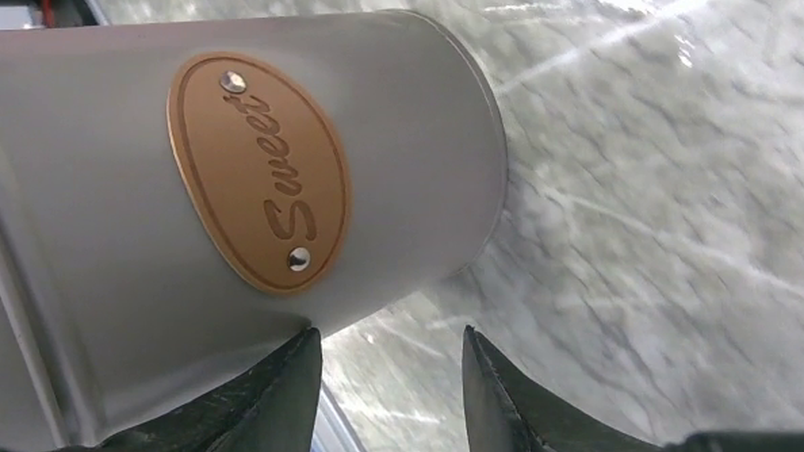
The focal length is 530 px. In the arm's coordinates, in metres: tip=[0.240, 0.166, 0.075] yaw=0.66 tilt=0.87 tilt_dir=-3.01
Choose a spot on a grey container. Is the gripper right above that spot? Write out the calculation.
Grey container: pixel (110, 313)
Spot straight below the gripper: (525, 269)
Offset right in the image: about -0.008 m
Offset up in the image: about 0.033 m (as if seen from straight overhead; perspective puts the point's pixel below the landing spot)
Image right, in the arm's axes = (cos(yaw), sin(yaw)) = (cos(0.66), sin(0.66)) = (0.790, 0.613)
Image up, in the arm's axes = (-sin(yaw), cos(yaw)) = (-0.613, 0.790)
Move = offset right * image right + offset up * image up = -0.008 * (0.790, 0.613) + 0.033 * (-0.613, 0.790) = (-0.027, 0.021) m
New position = tip + move = (0.240, 0.166) + (-0.027, 0.021) = (0.213, 0.187) m
Distance to move = sqrt((-0.027)^2 + 0.021^2) = 0.034 m
Lined up (within 0.02 m)? 0.034 >= 0.02, so no
